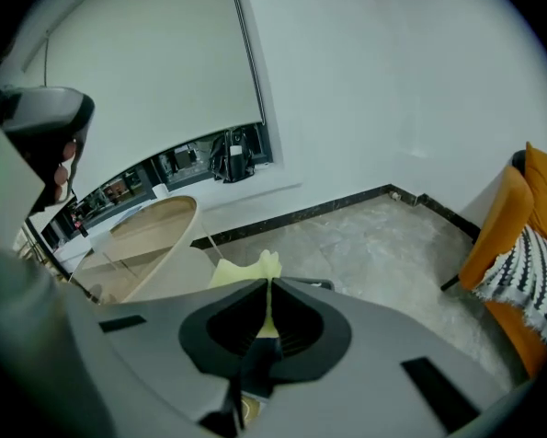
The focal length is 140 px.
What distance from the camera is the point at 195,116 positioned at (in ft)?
2.000

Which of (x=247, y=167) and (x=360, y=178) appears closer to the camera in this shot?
(x=247, y=167)

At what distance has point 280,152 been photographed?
692mm

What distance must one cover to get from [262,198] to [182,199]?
422mm

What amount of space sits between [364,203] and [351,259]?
571mm

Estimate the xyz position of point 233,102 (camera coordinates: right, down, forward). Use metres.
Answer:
(-0.224, -0.658, 0.625)

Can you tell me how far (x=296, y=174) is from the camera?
0.757 metres

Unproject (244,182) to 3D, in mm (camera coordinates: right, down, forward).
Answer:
(-161, -198, 732)

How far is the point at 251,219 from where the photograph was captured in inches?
33.55

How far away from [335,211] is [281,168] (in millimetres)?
519

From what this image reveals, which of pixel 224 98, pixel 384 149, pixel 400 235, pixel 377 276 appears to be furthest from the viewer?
pixel 384 149

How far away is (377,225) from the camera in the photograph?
774 mm

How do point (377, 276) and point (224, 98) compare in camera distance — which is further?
point (224, 98)

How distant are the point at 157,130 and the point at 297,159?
0.845 m

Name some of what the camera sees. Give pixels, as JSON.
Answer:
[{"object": "yellow paper", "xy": [245, 271]}]

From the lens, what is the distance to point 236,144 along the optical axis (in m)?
0.665

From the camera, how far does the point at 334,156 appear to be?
0.749 m

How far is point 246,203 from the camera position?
0.787 meters
